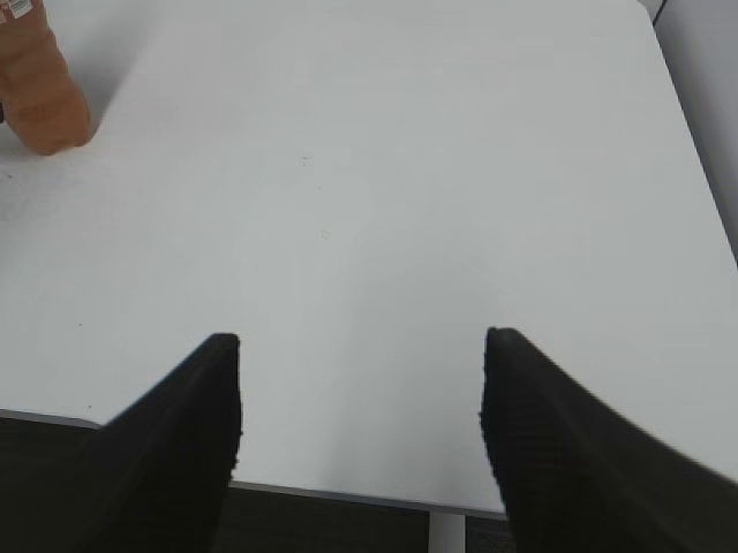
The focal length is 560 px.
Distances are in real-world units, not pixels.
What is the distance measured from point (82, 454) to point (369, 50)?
56.3 centimetres

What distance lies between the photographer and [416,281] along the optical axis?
427mm

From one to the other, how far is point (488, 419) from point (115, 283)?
0.358 meters

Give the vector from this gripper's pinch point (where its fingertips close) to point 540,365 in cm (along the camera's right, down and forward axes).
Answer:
(3.1, -0.6, -2.2)

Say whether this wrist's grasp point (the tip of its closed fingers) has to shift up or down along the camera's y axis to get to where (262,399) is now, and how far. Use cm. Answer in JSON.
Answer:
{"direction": "down", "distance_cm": 6.7}

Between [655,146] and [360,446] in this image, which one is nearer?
[360,446]

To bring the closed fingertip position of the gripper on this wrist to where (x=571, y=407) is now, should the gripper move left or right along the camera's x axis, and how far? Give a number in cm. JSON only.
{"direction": "right", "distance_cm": 3.2}

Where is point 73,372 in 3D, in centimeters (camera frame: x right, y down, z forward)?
(-19.3, 7.5, 36.9)

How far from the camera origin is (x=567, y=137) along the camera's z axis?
530 mm

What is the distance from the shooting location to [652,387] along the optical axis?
0.391 m

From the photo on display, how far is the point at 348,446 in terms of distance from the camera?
1.163ft

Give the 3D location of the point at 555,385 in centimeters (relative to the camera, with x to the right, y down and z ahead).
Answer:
(3.0, 2.1, 9.3)

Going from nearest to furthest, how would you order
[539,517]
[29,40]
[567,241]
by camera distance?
[539,517], [29,40], [567,241]

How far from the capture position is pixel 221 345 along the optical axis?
0.359 ft

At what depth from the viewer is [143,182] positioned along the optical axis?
0.463 meters

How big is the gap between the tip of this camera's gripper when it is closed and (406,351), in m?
0.276

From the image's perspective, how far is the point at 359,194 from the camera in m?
0.473

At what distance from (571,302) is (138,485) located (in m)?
0.399

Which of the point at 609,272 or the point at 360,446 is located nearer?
the point at 360,446

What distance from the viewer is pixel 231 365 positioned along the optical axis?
107mm

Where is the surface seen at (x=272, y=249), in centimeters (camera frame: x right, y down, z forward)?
(-7.6, -0.6, 43.5)

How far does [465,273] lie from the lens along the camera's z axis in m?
0.434

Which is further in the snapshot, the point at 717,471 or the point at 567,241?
the point at 567,241

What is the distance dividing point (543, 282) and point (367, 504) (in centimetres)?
20.7

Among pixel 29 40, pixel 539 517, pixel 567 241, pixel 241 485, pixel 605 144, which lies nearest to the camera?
pixel 539 517

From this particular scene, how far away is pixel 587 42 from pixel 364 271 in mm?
393

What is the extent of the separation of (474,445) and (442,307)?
0.101m
